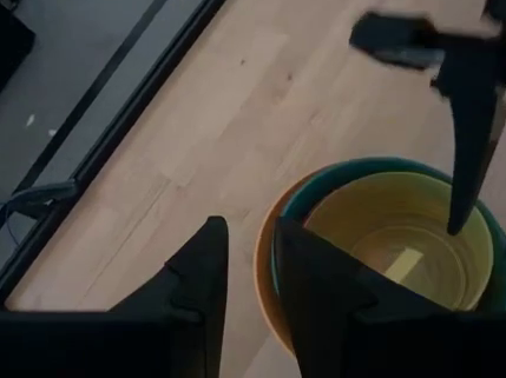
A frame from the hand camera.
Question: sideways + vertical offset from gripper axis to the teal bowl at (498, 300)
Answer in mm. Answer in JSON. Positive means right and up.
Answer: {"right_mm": 160, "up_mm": -99}

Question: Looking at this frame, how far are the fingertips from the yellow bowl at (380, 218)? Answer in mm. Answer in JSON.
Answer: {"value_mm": 231}

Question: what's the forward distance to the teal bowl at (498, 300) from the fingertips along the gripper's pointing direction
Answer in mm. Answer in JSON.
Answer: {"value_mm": 94}

